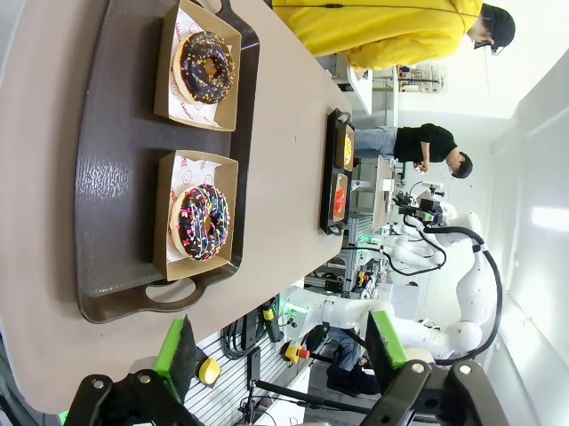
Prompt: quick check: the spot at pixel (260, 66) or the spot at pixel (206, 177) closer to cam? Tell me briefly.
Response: The spot at pixel (206, 177) is closer to the camera.

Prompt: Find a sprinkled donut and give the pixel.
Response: (200, 222)

